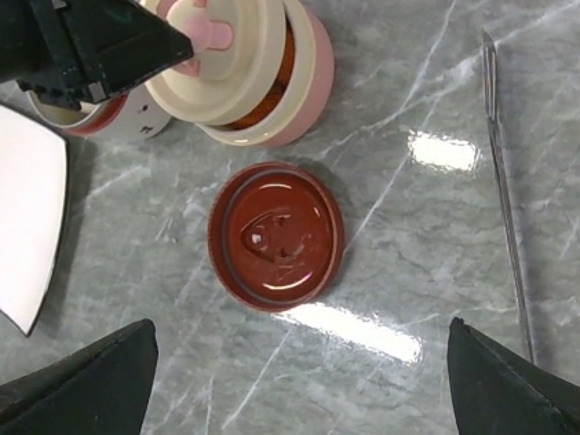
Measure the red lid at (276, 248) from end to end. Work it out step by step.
Physical size ≈ 11.6 cm
Edges: (276, 163), (276, 310)
Size in pixels = 310 - 163 = 147 px
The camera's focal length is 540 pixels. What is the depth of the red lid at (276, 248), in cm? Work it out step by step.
Depth = focal length · physical size / size in pixels = 540 · 11.6 / 147 = 42.6 cm
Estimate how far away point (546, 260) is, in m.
0.350
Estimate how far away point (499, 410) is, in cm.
10.5
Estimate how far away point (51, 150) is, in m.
0.526
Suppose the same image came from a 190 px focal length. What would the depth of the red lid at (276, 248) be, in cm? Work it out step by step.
Depth = focal length · physical size / size in pixels = 190 · 11.6 / 147 = 15.0 cm
